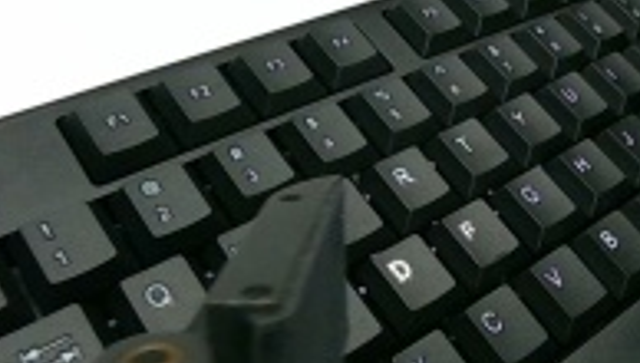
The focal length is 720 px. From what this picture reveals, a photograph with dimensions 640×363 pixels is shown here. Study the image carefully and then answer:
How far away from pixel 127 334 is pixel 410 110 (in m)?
0.078

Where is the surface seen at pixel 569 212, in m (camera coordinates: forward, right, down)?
(0.157, 0.057, 0.007)

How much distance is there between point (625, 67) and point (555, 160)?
45 mm

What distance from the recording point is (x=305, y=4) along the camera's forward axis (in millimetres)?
219

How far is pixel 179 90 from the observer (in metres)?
0.161

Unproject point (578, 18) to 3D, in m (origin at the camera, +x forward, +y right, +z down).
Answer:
(0.199, 0.076, -0.048)

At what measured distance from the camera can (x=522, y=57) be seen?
0.185 metres

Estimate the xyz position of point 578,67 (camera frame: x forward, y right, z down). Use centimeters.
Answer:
(19.2, 7.3, -3.2)

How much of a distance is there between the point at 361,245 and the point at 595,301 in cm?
5.1

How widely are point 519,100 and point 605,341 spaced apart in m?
0.064

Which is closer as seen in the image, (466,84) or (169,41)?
(466,84)

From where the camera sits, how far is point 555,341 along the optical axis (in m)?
0.141

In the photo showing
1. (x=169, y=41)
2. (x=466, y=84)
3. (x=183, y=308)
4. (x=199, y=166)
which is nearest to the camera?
(x=183, y=308)

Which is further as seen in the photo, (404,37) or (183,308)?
(404,37)

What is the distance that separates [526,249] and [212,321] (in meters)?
0.096

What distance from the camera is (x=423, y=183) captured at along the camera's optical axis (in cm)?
15.6

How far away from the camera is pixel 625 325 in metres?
0.143

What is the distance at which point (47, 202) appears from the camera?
0.480ft

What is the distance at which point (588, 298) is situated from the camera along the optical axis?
0.145m

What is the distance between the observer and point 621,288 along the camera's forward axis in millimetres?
149

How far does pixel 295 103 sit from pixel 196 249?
4.3cm

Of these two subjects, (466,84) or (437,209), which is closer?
(437,209)

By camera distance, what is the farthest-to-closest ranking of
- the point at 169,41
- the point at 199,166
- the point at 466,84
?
1. the point at 169,41
2. the point at 466,84
3. the point at 199,166
